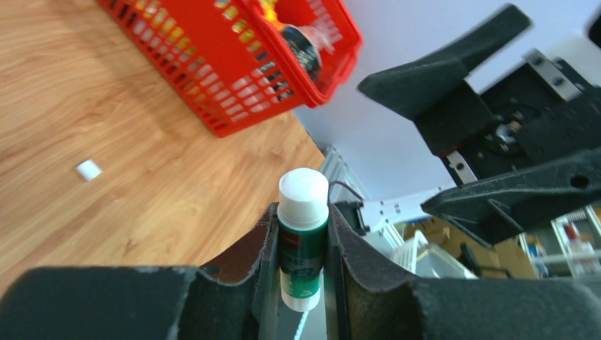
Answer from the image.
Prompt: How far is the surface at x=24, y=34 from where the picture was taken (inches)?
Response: ~15.1 inches

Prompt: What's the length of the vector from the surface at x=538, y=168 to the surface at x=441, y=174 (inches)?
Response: ~28.4 inches

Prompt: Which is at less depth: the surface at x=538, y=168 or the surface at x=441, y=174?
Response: the surface at x=538, y=168

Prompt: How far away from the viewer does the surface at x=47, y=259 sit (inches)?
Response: ~13.0 inches

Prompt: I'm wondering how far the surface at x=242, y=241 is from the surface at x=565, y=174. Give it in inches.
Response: ~6.6 inches

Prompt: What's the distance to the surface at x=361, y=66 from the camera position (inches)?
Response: ~28.7 inches

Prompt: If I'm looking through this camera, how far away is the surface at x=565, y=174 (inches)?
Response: ~6.2 inches

